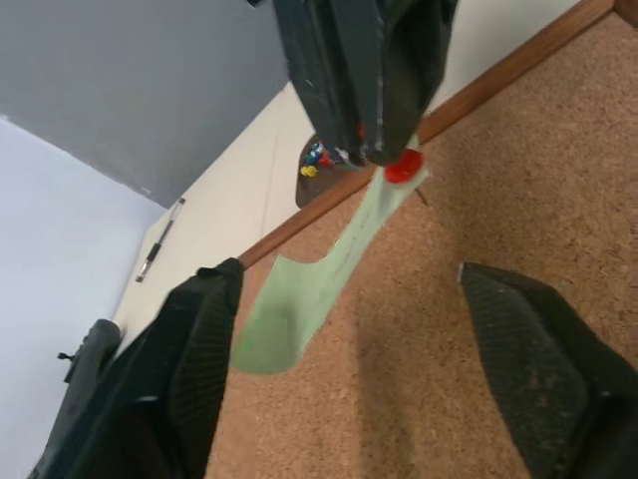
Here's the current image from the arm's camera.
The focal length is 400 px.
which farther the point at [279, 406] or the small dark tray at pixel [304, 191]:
the small dark tray at pixel [304, 191]
